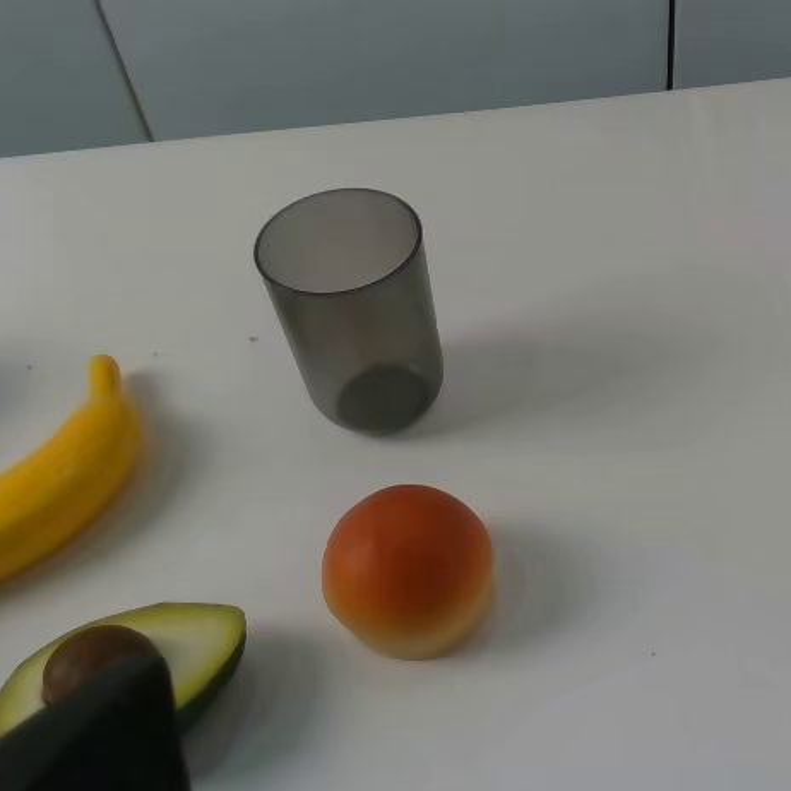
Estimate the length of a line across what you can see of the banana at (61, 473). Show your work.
True size ≈ 3.7 cm
Opposite edges: (35, 453), (105, 508)
Size in the image = sqrt((105 - 35)^2 + (508 - 453)^2) = 89 px
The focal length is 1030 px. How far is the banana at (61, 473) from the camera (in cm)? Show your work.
Depth = focal length * true size / size in the image = 1030 * 3.7 / 89 = 42.8 cm
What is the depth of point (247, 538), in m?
0.45
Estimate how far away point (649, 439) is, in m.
0.47
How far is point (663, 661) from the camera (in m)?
0.40
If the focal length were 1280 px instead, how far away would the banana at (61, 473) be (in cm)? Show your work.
Depth = focal length * true size / size in the image = 1280 * 3.7 / 89 = 53.2 cm
